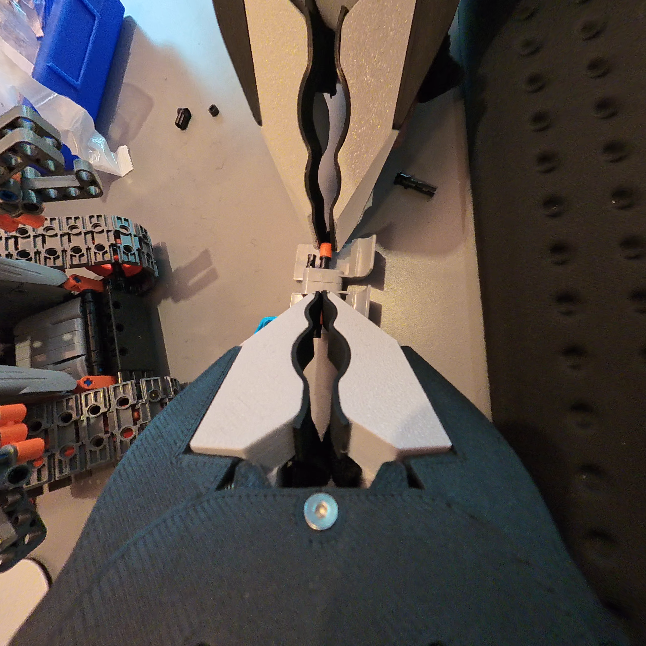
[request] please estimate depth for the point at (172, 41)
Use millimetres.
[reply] About 256 mm.
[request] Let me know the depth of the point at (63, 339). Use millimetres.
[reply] About 161 mm.
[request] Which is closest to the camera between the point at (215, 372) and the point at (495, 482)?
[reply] The point at (495, 482).
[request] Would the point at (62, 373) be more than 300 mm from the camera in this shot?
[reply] No.
